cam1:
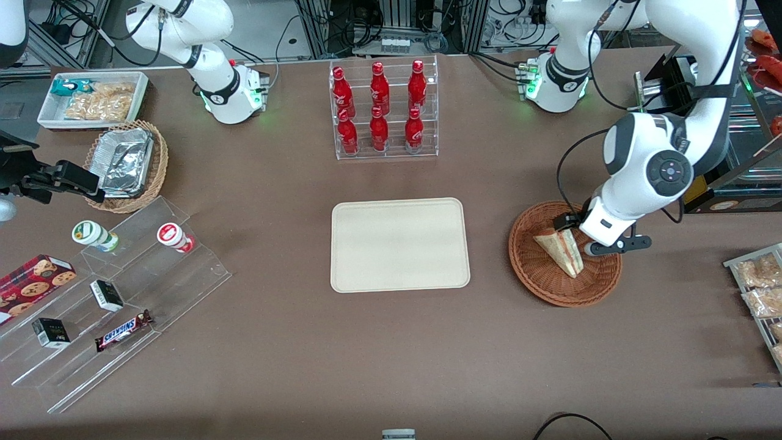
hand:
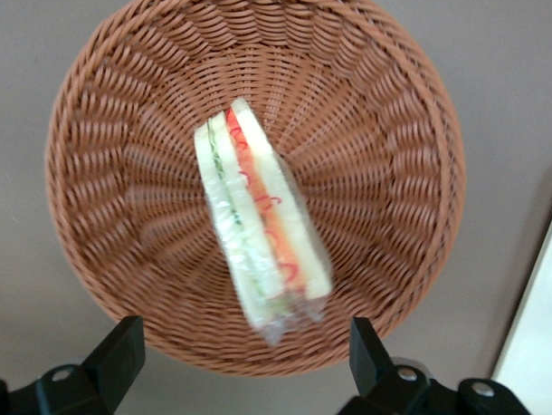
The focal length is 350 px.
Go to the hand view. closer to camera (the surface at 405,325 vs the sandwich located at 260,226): The sandwich located at 260,226
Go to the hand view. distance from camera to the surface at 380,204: 28.2 cm
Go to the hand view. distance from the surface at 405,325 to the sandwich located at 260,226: 20.8 cm
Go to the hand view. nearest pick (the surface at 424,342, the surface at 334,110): The surface at 334,110
